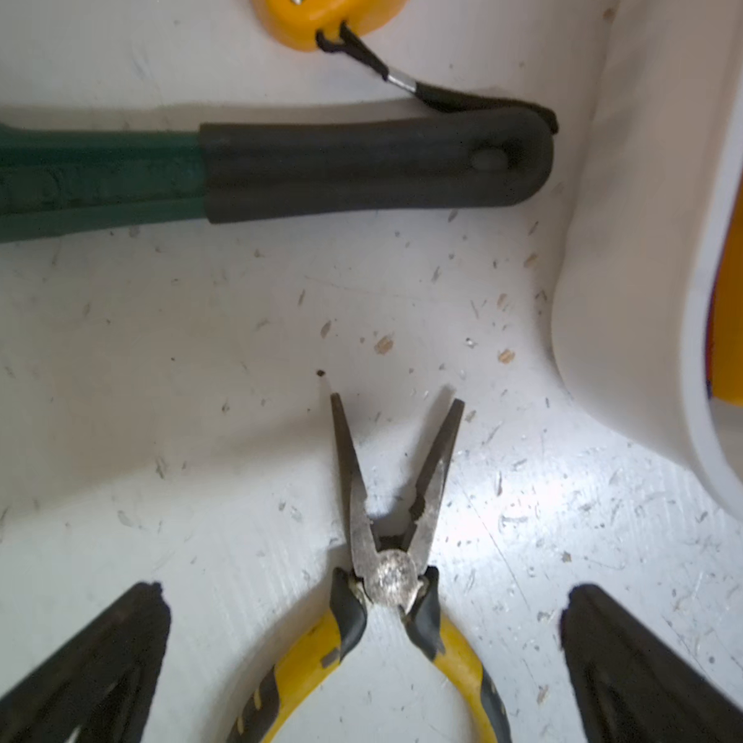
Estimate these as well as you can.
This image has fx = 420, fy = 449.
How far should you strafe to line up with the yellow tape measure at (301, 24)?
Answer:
left 0.018 m
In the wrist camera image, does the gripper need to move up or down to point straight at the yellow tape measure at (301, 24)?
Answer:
up
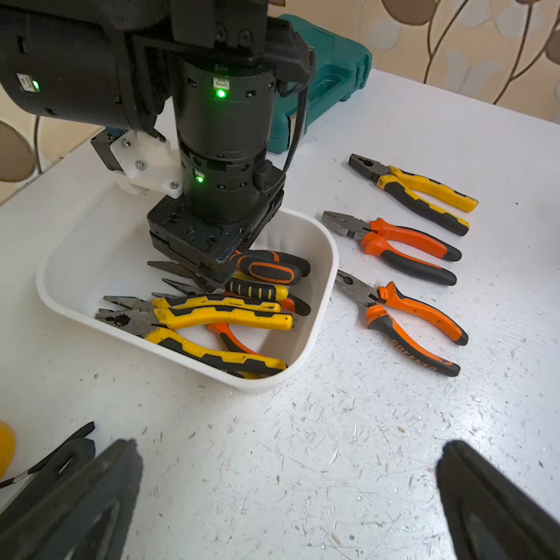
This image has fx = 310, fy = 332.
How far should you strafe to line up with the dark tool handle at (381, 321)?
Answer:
right 0.086 m
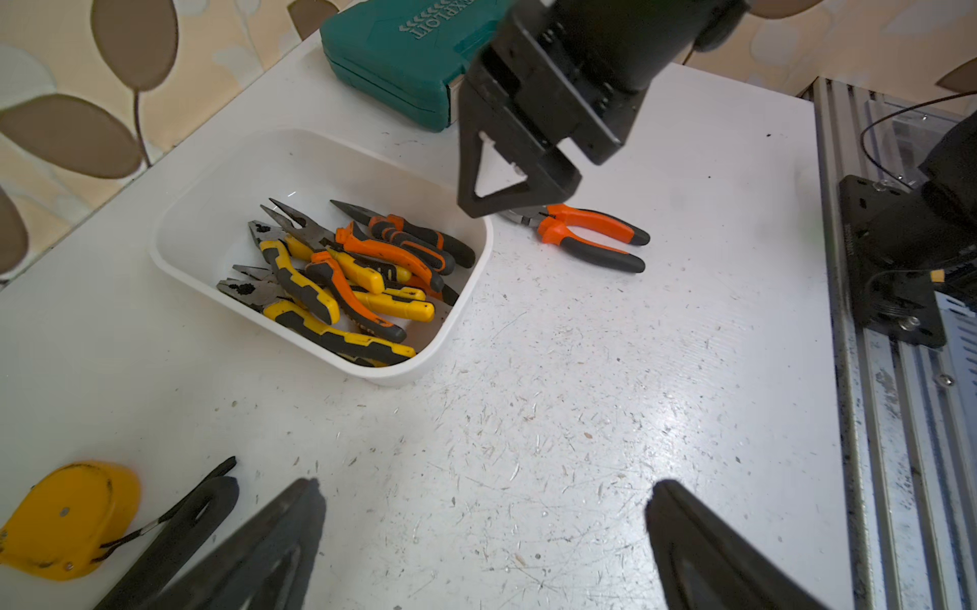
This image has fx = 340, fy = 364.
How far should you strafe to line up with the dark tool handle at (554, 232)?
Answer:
right 0.066 m
